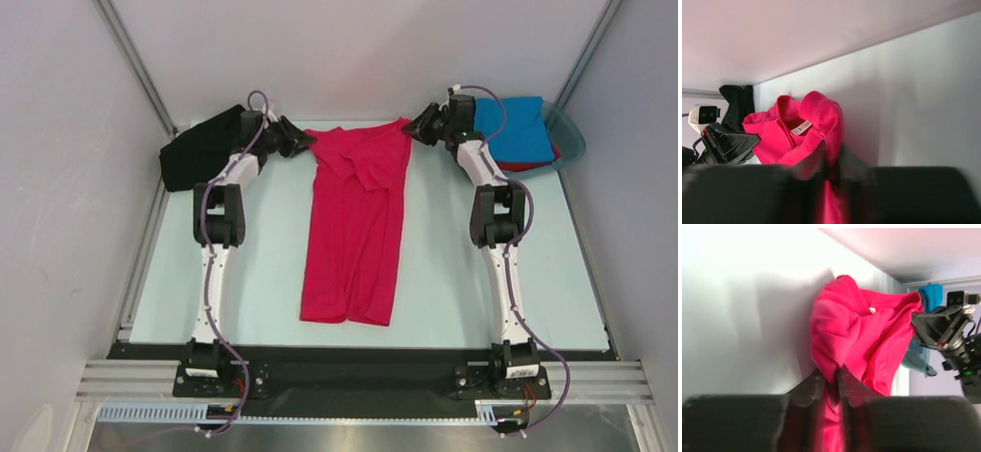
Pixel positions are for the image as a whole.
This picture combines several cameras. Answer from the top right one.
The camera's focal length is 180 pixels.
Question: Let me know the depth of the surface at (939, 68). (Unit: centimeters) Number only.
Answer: 16.0

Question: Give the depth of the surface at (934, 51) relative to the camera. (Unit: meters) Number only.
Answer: 0.164

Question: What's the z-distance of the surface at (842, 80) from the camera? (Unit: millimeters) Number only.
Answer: 254

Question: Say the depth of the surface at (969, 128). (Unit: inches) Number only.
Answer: 5.5

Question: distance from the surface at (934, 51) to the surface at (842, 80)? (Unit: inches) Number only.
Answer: 4.7

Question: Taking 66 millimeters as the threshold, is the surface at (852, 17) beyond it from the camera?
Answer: yes

